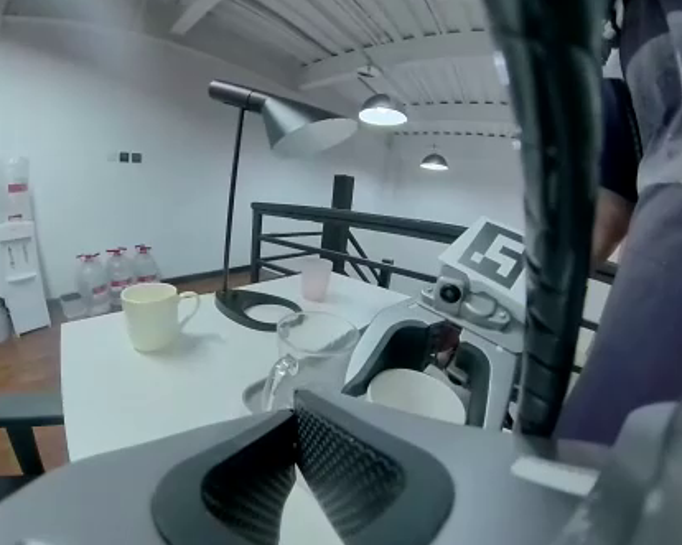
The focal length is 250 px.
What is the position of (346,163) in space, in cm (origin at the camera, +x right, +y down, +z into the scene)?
(14.4, -184.9, 410.1)

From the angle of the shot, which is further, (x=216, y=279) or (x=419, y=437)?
(x=216, y=279)

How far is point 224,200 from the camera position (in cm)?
256.5

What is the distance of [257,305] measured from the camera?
0.531m

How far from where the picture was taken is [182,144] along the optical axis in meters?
1.995

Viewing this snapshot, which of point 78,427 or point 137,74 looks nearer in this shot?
point 78,427

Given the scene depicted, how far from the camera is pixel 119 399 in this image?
0.638 ft

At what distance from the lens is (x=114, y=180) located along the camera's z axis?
1.532 m

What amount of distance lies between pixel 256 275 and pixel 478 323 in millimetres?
1663

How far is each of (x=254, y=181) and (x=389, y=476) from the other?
10.335 ft

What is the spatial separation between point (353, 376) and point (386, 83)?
3.946 metres

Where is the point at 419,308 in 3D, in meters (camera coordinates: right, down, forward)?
(0.069, 0.031, 0.219)

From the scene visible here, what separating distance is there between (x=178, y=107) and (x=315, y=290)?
8.494ft

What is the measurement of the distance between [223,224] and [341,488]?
9.694ft

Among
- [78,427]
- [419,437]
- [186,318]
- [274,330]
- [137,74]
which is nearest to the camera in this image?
[419,437]

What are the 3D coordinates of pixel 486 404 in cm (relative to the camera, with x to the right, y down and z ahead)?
(9.7, 8.2, 14.4)

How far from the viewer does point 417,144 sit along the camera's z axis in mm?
4721

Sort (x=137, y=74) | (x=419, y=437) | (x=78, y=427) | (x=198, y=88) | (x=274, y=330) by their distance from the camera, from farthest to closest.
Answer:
(x=198, y=88)
(x=137, y=74)
(x=274, y=330)
(x=78, y=427)
(x=419, y=437)

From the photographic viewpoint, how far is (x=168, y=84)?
66.93 inches

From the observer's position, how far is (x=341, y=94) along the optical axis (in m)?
3.501

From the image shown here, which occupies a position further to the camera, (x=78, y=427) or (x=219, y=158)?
(x=219, y=158)

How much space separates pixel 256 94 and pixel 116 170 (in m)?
2.197

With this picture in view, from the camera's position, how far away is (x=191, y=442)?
0.063 meters
